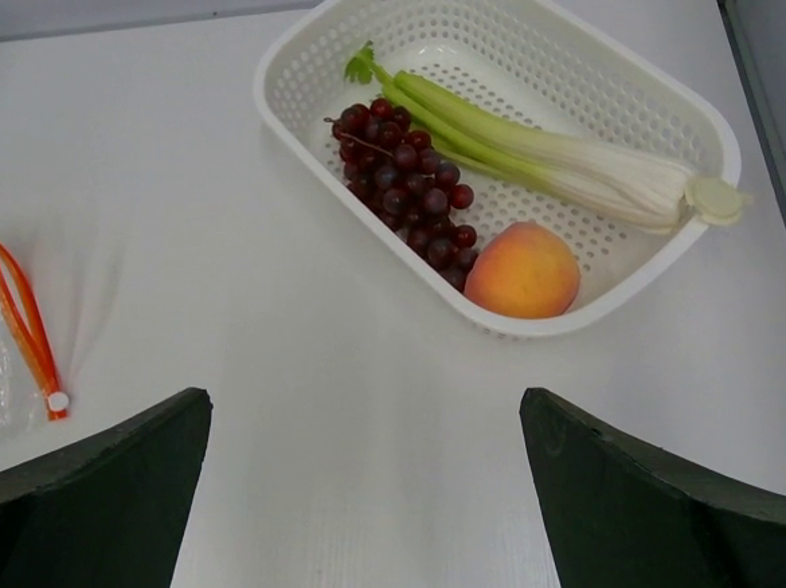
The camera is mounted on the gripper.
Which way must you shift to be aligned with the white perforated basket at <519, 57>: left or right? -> Right.
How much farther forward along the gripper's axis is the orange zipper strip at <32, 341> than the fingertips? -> 20cm.
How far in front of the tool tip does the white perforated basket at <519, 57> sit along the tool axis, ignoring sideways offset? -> 41cm.
